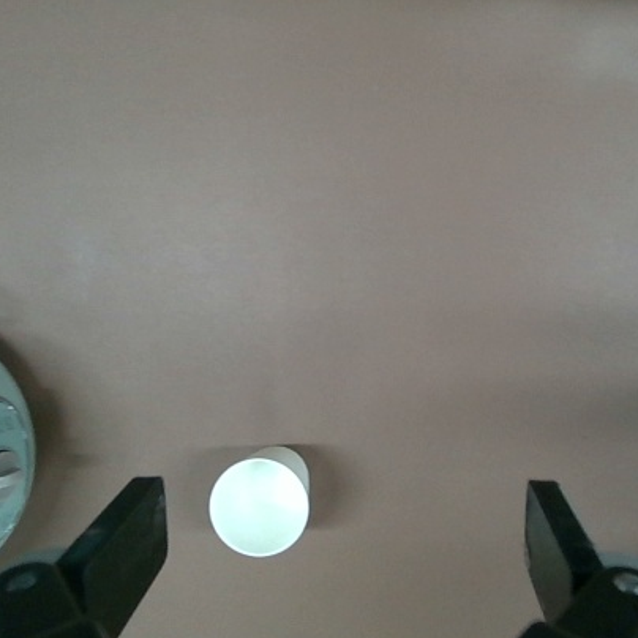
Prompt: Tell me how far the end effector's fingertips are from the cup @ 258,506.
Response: Approx. 13.7 in

